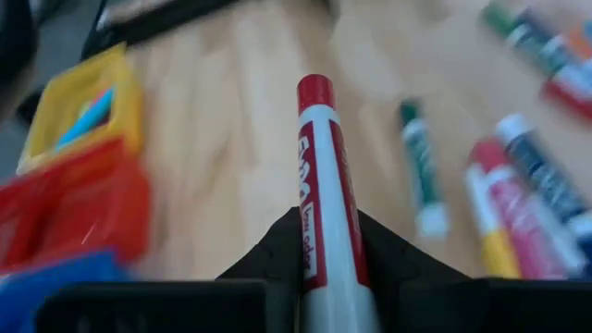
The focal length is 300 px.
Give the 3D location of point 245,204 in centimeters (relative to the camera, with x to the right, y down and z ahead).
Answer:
(-4.7, 3.2, 27.1)

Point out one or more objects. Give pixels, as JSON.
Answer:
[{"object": "red cap", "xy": [314, 94]}]

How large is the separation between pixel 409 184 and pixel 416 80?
0.379ft

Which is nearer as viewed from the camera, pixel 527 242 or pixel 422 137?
pixel 527 242

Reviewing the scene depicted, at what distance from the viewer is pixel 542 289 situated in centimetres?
3.5

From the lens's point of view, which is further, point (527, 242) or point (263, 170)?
point (263, 170)

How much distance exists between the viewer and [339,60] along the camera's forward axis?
0.336m

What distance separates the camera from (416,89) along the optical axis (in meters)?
0.284

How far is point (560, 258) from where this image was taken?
17.4 cm

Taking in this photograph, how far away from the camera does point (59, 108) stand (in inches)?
14.99

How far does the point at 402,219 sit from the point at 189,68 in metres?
0.350

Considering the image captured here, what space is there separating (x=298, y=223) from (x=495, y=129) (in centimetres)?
22.6

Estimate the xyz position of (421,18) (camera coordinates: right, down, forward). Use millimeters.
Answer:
(139, -169, 334)

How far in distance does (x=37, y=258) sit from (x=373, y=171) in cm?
34.4

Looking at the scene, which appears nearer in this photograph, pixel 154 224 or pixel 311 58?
pixel 154 224

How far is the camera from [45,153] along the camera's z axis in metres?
0.331

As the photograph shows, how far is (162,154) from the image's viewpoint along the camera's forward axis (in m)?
0.340

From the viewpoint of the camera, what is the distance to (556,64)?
0.245m
